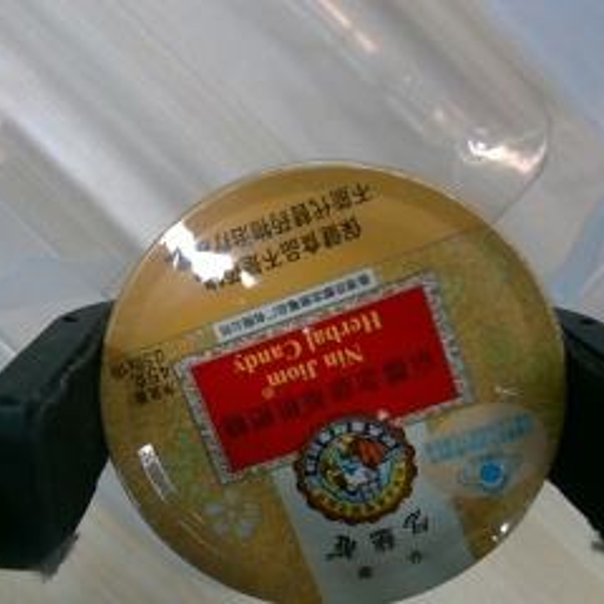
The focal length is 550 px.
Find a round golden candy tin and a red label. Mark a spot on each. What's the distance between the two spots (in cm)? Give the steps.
Round golden candy tin: pixel (333, 378), depth: about 7.7 cm
Red label: pixel (363, 361), depth: about 7.6 cm
Gap across the image: about 0.5 cm
Depth gap = 7.7 - 7.6 = 0.1 cm
Straight-line distance = sqrt(gap across the image^2 + depth gap^2) = sqrt(0.5^2 + 0.1^2) = 0.5 cm
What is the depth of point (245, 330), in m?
0.076
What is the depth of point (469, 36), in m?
0.210
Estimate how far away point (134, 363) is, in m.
0.078
